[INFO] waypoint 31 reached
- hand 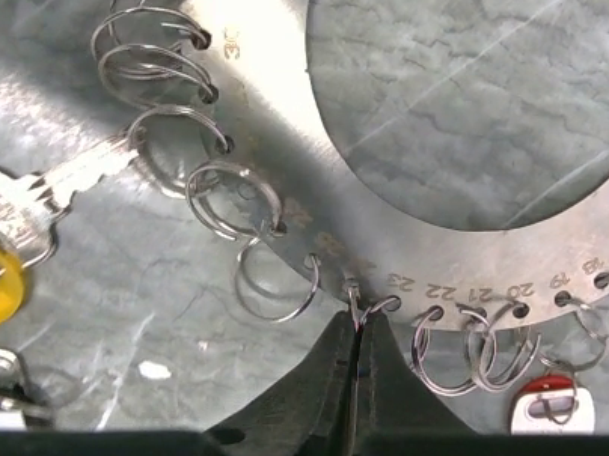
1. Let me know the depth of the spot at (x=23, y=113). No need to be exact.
6 inches.
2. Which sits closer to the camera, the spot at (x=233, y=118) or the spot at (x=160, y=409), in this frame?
The spot at (x=233, y=118).
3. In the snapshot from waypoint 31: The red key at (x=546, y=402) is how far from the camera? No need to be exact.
6 inches.
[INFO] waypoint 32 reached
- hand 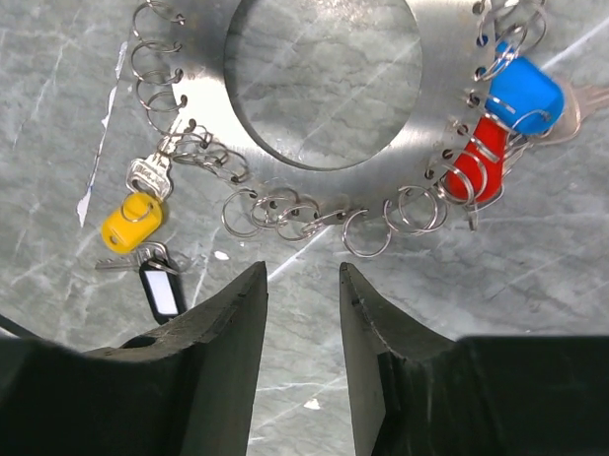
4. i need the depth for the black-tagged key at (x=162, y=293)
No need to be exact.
9 inches.
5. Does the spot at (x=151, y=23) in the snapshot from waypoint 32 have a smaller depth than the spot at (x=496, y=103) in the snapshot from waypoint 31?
No.
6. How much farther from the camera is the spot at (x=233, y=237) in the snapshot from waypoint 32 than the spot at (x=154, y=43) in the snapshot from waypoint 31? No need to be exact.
3 inches.
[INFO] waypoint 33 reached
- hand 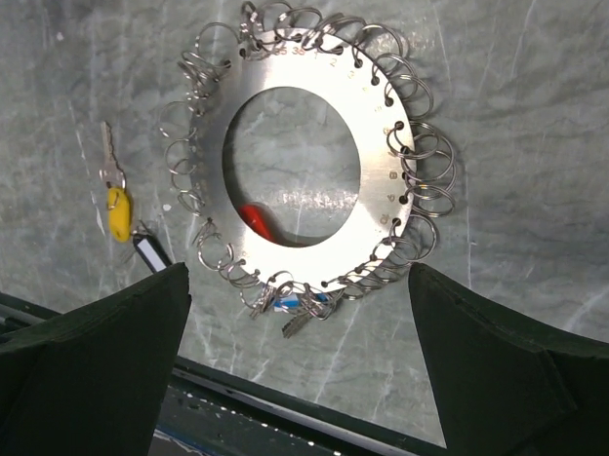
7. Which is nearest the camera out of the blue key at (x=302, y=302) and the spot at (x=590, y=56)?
The spot at (x=590, y=56).
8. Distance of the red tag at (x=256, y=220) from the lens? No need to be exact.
9 inches.
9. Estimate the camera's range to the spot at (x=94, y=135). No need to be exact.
11 inches.
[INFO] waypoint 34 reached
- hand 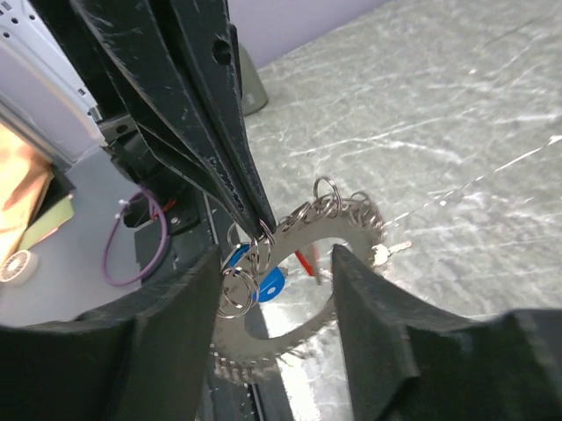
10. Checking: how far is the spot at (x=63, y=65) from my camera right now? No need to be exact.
16 inches.
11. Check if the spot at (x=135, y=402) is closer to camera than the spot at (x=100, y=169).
Yes.
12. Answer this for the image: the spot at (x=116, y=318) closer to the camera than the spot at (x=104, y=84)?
Yes.
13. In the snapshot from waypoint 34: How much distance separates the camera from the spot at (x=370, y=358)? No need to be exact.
3 inches.
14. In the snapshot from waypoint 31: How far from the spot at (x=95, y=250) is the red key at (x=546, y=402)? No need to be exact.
5 inches.
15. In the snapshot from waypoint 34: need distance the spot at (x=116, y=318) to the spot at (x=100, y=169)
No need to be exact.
30 inches.
